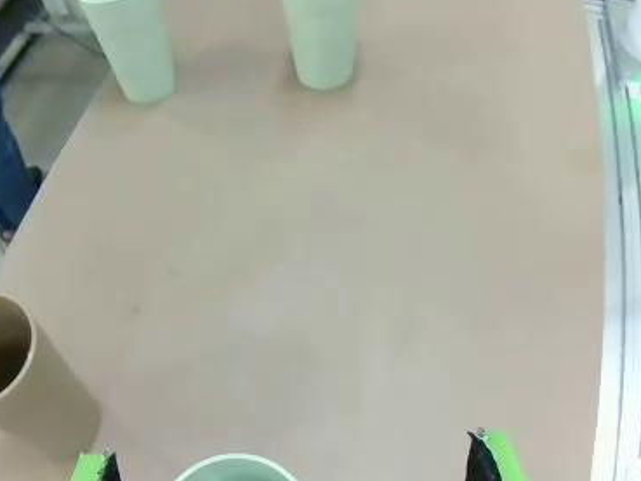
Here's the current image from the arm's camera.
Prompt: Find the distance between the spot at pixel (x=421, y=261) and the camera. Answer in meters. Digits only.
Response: 0.586

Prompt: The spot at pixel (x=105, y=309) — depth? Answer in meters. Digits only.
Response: 0.568

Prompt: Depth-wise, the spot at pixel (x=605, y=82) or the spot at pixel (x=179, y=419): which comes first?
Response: spot at pixel (x=179, y=419)

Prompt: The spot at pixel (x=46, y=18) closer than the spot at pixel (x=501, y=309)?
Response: no

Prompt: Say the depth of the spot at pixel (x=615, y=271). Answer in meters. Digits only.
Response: 0.731

